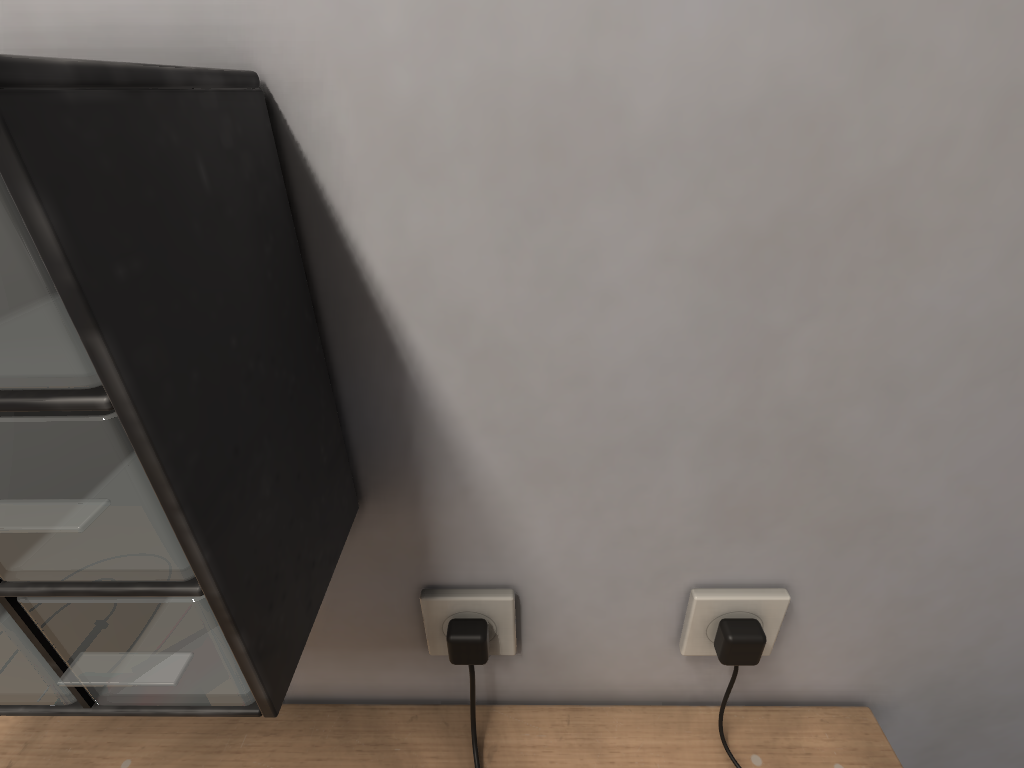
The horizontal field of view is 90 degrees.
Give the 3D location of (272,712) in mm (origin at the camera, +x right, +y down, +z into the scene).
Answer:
(-126, 173, 272)

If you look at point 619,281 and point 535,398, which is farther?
point 535,398

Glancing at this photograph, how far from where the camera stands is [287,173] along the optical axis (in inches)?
11.45

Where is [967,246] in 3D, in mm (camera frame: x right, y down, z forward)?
(269, -81, 304)

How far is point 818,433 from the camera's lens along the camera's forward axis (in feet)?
1.22

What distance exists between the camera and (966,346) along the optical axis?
336 mm

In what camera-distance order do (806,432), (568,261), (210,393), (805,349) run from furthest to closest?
(806,432), (805,349), (568,261), (210,393)

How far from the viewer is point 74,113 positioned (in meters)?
0.15

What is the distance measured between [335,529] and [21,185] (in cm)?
27.0

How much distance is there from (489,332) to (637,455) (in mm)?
147

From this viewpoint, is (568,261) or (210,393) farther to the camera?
(568,261)

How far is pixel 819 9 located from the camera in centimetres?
24.9

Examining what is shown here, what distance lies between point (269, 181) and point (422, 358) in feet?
0.45

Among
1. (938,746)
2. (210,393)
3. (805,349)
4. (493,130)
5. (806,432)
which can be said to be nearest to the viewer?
(210,393)

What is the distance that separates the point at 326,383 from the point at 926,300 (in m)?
0.39

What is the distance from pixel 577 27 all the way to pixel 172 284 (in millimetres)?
221

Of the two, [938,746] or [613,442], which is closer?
[613,442]

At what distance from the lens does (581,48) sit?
25.9cm

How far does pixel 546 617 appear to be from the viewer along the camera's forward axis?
1.577 feet

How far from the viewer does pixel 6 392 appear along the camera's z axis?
0.18 meters

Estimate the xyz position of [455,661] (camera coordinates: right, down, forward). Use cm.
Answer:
(-5.0, 24.6, 45.7)

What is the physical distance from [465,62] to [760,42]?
0.485 feet

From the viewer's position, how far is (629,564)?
444 mm
